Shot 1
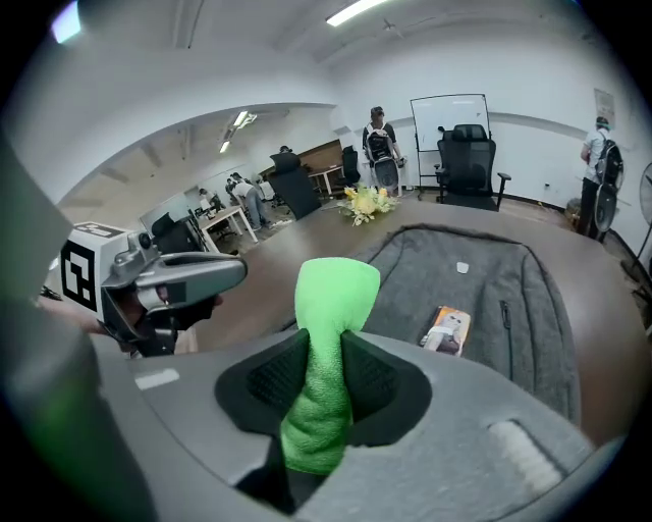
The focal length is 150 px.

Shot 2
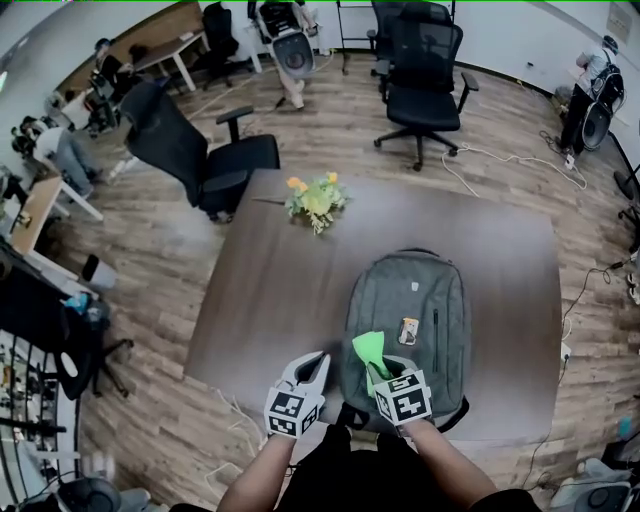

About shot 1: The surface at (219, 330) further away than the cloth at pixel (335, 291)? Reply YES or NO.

YES

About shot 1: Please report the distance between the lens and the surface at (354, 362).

Around 3.2in

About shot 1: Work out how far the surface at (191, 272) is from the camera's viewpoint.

Around 4.2in

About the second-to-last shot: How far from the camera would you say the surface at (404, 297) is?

Around 7.7in

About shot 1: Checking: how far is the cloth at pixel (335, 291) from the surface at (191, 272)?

Around 4.8in

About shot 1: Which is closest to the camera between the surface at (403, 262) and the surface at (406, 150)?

The surface at (403, 262)

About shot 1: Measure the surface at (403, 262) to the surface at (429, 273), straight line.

Around 1.9in

